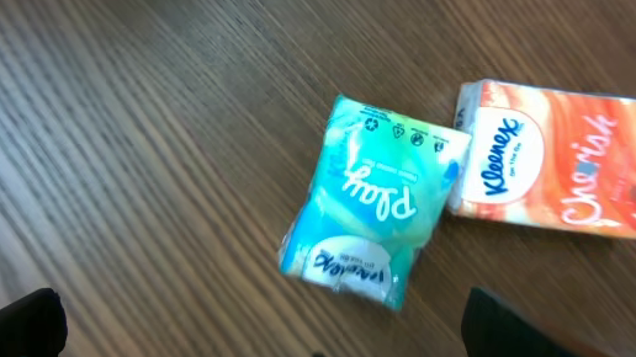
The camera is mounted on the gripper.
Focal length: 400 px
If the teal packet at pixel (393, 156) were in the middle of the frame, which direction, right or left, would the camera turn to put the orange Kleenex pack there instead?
Right
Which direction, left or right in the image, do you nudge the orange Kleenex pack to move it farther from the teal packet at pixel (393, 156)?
Right
